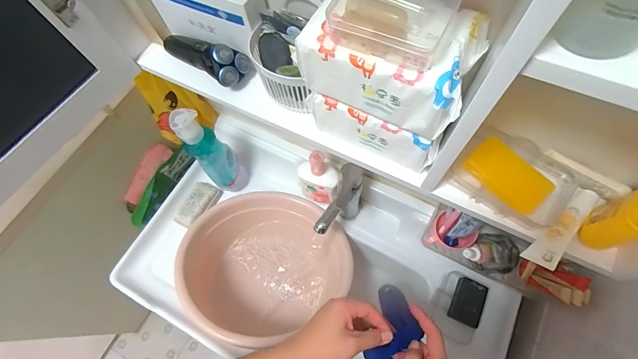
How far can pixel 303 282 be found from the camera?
758 millimetres

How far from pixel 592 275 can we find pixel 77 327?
57.08 inches

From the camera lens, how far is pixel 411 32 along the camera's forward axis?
0.270 metres

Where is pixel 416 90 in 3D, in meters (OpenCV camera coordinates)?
(0.085, -0.078, 0.273)

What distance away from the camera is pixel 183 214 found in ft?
2.445

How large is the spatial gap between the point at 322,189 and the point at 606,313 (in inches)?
20.20

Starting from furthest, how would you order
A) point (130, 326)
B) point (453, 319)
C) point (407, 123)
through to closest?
point (130, 326) → point (453, 319) → point (407, 123)

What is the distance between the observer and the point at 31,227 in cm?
80.6

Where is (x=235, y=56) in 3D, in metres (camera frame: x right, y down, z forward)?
(-0.120, -0.177, 0.453)

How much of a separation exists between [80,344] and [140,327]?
2.262ft

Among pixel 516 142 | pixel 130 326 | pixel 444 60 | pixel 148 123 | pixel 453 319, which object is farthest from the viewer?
pixel 130 326

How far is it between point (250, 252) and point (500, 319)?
57.1cm

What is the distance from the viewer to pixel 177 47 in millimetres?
496

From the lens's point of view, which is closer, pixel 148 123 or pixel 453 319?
pixel 453 319

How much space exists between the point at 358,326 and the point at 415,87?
1.099 feet

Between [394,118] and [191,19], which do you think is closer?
[394,118]

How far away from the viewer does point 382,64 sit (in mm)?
272

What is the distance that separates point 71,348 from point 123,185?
1349mm

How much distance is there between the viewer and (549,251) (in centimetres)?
34.7

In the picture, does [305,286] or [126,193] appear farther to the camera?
[126,193]

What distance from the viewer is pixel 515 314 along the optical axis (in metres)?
0.629

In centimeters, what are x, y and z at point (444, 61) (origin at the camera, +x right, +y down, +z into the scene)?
(10.4, -9.8, 26.0)

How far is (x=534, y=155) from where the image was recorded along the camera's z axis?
38.5 cm
